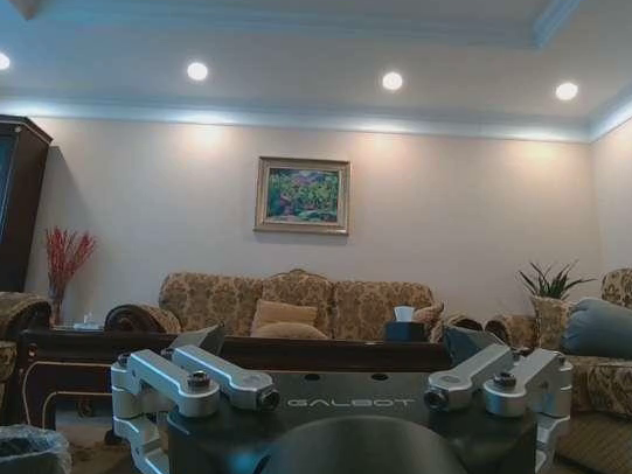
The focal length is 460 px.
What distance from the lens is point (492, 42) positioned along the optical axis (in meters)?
3.074

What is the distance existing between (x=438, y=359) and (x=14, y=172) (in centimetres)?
335.7

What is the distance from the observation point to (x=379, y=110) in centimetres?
399.5

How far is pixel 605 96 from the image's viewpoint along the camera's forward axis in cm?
371.7

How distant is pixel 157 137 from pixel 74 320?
5.328 feet

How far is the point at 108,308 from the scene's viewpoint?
345.3cm

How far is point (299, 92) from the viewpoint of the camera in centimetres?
381.0

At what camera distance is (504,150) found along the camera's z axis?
4024 millimetres

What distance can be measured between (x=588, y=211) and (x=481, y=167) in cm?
98.3

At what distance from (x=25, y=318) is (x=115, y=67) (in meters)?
2.218

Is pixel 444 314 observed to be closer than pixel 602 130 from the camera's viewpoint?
Yes

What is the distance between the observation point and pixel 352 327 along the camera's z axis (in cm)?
325.9

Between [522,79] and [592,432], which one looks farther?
[522,79]

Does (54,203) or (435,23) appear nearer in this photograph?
(435,23)

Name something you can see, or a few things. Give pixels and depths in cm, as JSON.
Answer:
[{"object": "table", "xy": [74, 354], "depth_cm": 147.3}, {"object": "bin", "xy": [2, 464], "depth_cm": 90.5}]

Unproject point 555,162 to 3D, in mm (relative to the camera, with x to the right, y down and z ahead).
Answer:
(2117, -659, 4021)

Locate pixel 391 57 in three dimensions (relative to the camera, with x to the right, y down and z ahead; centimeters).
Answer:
(55.6, -131.8, 332.0)

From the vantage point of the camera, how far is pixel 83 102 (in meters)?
3.903
